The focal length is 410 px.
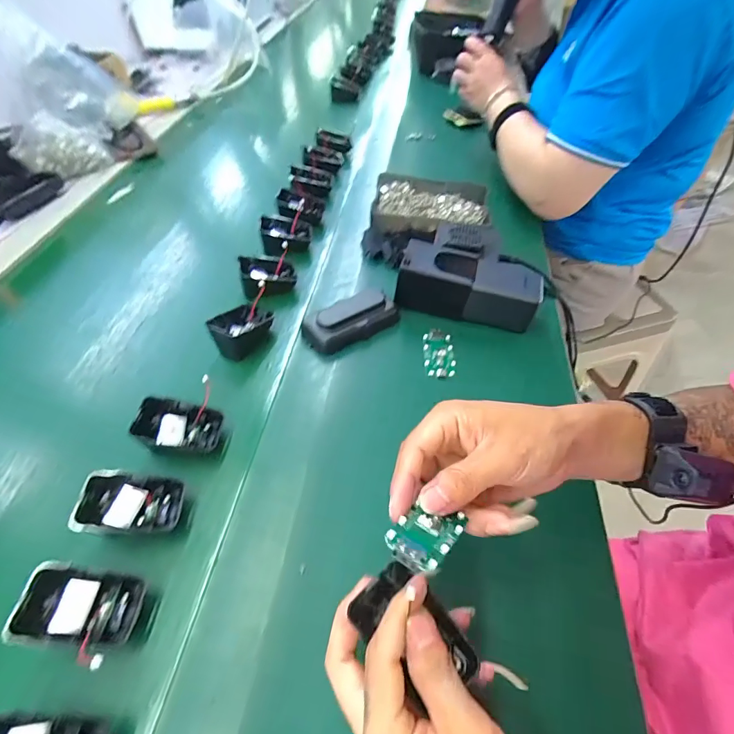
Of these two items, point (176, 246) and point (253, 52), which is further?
point (253, 52)

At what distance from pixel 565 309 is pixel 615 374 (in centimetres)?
69.8

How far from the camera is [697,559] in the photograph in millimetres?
364

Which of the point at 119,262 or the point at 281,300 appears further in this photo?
the point at 119,262

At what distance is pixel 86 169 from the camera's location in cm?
71.6

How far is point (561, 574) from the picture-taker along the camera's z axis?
30.9 cm

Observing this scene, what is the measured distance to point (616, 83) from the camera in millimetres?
490

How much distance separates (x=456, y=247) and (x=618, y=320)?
0.536 m

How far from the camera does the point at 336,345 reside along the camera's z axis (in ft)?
1.420

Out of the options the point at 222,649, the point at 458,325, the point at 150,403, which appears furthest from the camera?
the point at 458,325

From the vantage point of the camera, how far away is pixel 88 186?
73.3 cm

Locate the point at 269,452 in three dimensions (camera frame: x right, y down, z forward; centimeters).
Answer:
(-8.9, 7.9, 37.1)

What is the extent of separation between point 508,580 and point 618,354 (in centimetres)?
70.9

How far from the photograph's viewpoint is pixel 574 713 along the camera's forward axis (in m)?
0.265

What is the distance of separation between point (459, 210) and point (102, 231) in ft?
2.339

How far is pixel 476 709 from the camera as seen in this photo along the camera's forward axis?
191 millimetres

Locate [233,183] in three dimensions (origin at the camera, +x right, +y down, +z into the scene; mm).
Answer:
(-339, -464, 1051)

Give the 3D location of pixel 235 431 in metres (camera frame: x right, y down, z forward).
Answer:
(-0.126, 0.063, 0.391)

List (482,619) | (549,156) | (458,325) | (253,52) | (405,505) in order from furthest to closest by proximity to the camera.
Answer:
(253,52), (549,156), (458,325), (482,619), (405,505)

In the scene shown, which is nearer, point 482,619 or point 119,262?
point 482,619

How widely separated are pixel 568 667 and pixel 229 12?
4.512 ft

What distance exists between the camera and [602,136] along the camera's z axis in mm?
513

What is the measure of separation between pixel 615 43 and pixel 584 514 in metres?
0.541
